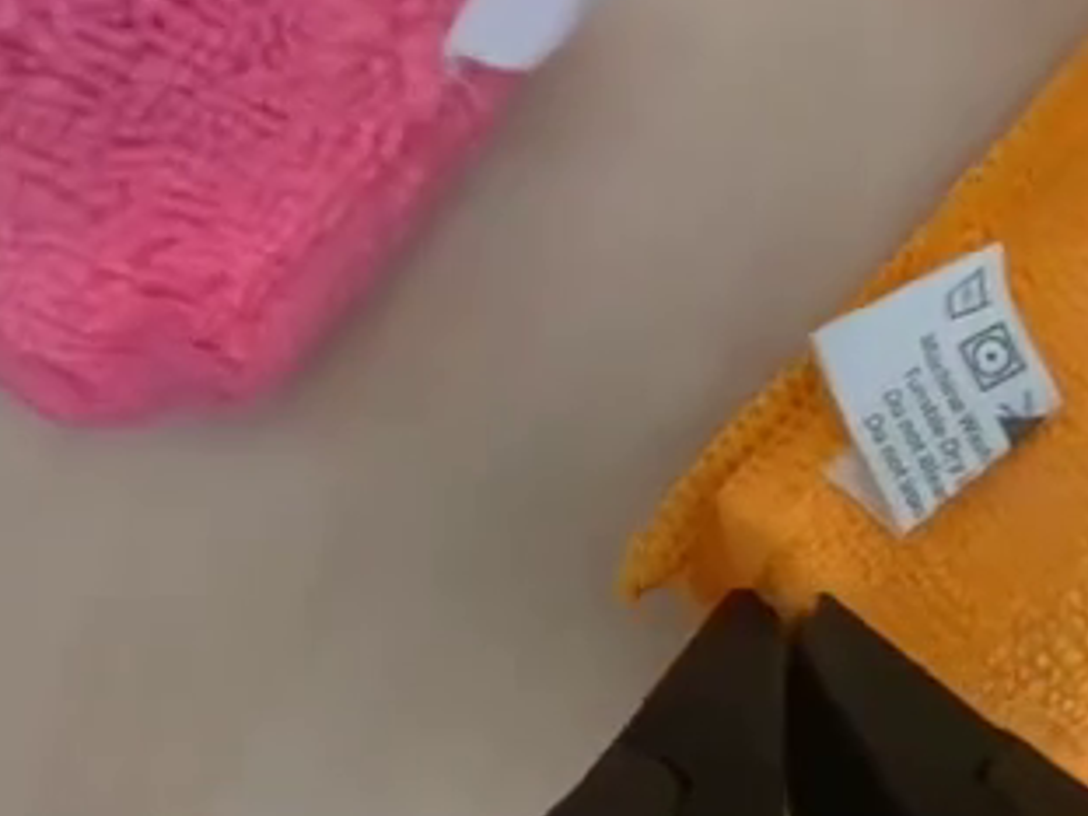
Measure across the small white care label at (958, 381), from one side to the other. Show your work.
True span ~ 2.1 cm
Edges: (852, 434), (1033, 344)
Apparent span = sqrt((1033 - 852)**2 + (434 - 344)**2) = 202 px
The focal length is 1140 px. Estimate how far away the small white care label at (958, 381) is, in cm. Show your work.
Depth = focal length * true span / apparent span = 1140 * 2.1 / 202 = 11.9 cm
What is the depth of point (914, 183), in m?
0.121
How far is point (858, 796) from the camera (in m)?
0.077
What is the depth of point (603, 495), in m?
0.116
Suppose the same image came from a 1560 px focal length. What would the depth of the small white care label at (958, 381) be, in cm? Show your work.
Depth = focal length * true span / apparent span = 1560 * 2.1 / 202 = 16.2 cm
